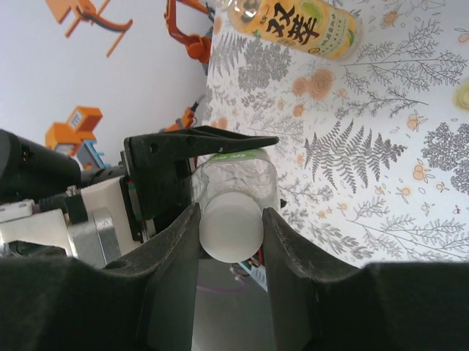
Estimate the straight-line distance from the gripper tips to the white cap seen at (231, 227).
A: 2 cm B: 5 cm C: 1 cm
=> C: 1 cm
